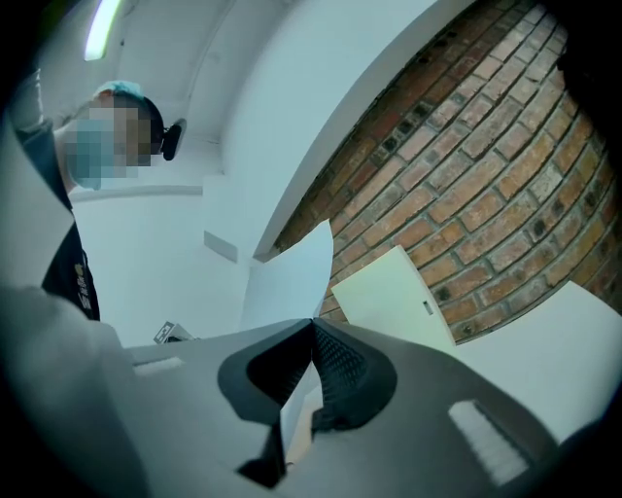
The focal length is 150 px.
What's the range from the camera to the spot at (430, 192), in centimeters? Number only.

29.1

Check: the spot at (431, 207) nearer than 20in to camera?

yes

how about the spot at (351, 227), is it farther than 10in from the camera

yes

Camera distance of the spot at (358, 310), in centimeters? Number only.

39.0

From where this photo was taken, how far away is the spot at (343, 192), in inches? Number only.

18.8

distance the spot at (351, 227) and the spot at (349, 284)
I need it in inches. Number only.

7.4

